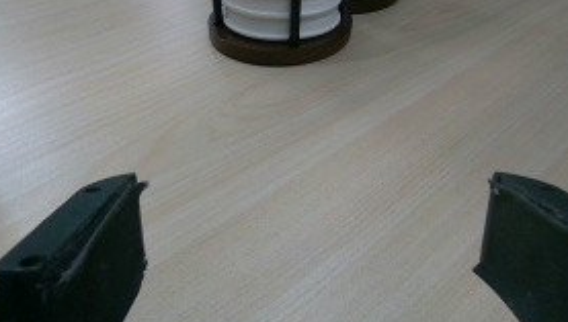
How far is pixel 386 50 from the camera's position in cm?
32.1

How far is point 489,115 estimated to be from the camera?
261 mm

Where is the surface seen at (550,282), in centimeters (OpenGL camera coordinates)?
(4.7, -2.1, -7.8)

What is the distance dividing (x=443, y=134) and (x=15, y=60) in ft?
0.945

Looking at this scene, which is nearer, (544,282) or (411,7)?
(544,282)

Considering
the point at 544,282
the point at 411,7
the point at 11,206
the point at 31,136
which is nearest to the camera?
the point at 544,282

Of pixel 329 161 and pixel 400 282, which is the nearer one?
pixel 400 282

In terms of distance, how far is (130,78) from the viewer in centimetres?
29.0

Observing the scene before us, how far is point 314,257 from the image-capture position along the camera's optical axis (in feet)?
0.599

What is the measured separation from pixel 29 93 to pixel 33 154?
66mm

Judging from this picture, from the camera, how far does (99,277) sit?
0.075 metres

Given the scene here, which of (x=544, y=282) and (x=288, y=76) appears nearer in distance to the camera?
(x=544, y=282)

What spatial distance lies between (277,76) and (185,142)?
0.085 meters

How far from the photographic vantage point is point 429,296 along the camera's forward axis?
170 millimetres

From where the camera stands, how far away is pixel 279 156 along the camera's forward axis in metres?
0.231

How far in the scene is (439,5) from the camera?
381mm

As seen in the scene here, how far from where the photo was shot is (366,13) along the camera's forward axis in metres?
0.368

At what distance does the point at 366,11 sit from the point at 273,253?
253 mm

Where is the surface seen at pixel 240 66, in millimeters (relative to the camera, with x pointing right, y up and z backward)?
(-29, 64, -301)

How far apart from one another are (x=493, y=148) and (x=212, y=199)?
0.494 ft

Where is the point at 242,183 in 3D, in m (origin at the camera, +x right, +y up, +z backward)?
(-0.020, -0.011, -0.216)

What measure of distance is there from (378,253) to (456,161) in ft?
0.254

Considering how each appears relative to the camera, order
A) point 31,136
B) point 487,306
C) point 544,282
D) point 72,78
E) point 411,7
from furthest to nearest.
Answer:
1. point 411,7
2. point 72,78
3. point 31,136
4. point 487,306
5. point 544,282
